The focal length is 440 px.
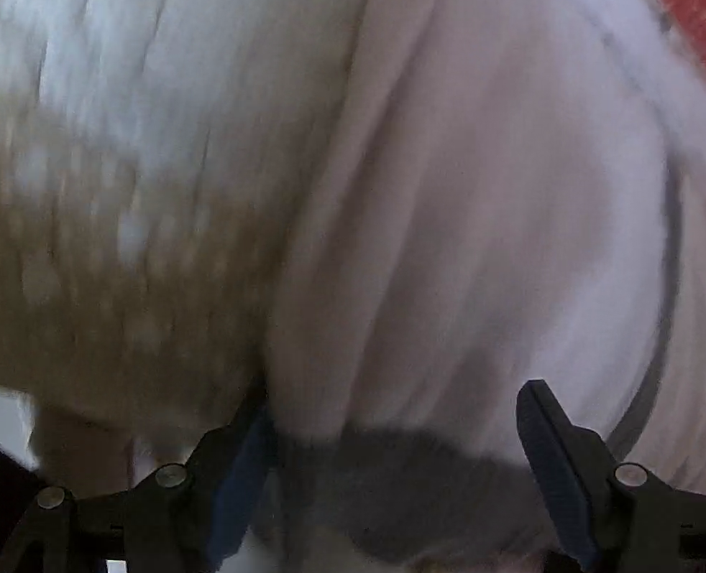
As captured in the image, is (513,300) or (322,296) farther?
(513,300)

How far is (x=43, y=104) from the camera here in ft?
0.225

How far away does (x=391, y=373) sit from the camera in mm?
119

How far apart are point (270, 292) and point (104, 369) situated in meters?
0.048

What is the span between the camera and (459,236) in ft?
0.414

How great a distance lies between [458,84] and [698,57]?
2.342 ft

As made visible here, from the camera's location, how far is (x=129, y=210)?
0.087 m

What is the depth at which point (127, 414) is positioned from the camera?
101 mm

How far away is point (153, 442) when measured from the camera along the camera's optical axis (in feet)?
0.349

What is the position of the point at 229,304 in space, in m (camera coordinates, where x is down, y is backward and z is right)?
(0.005, -0.108, -0.031)

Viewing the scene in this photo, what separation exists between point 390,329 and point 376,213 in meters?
0.031

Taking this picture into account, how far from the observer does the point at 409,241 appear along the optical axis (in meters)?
0.117

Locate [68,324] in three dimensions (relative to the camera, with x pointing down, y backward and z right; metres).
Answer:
(0.009, -0.089, -0.067)

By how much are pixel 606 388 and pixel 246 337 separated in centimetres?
14.5

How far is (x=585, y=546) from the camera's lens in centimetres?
6.2

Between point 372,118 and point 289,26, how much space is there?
0.032m

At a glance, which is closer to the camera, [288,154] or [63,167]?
[63,167]

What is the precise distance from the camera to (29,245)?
0.078m

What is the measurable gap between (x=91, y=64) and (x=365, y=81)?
0.225ft

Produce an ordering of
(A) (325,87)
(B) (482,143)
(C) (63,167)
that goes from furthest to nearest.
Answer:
(B) (482,143) > (A) (325,87) > (C) (63,167)

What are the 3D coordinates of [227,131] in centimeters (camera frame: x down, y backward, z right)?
(-3.5, -9.4, -2.9)

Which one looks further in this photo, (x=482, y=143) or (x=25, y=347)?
(x=482, y=143)

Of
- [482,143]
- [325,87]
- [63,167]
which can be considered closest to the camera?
[63,167]
